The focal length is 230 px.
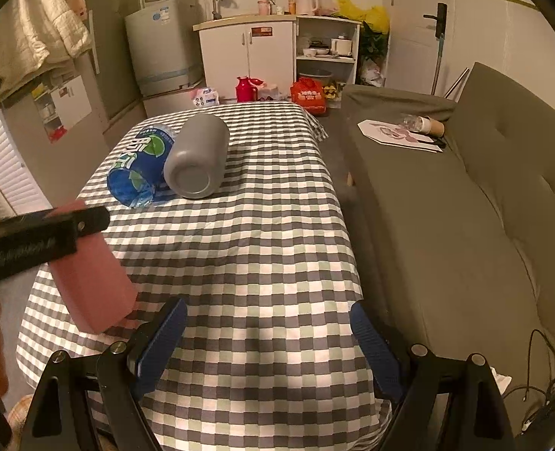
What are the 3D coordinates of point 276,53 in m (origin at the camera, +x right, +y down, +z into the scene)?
(0.003, -1.281, 1.404)

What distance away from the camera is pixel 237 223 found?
0.764ft

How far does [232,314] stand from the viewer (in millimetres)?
173

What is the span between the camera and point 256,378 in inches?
5.49

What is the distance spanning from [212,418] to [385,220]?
1.825 feet

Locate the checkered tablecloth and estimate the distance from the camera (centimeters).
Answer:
[255,247], 21.3 centimeters

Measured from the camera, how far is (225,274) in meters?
0.20

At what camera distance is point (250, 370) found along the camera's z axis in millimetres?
144

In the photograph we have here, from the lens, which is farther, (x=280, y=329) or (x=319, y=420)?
(x=280, y=329)

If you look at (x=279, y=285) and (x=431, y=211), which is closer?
(x=279, y=285)

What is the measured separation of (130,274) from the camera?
0.645ft

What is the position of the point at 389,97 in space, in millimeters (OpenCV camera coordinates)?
(478, -549, 813)

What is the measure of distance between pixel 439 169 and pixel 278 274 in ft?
2.56

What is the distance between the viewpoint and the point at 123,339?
151 mm

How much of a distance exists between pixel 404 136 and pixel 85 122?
1705 mm

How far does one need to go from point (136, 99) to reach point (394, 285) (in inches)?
84.09

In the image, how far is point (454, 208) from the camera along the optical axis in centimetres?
54.5

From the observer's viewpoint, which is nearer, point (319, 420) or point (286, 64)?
point (319, 420)
